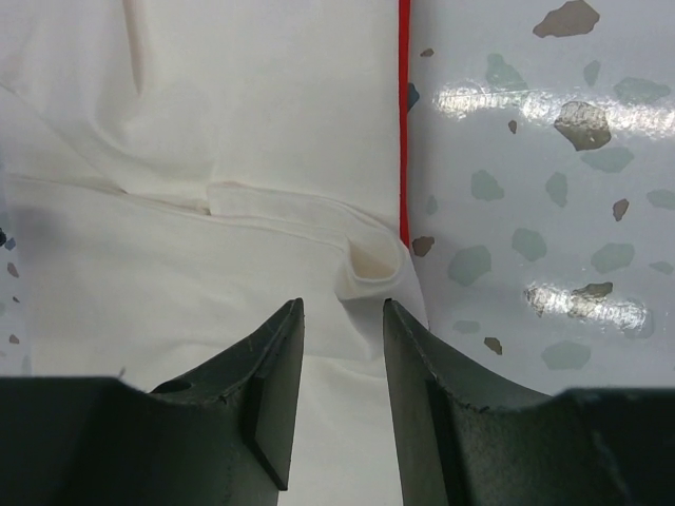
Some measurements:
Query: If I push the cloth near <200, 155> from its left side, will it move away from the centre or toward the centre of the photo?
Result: Toward the centre.
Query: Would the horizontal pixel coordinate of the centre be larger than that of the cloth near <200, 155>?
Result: Yes.
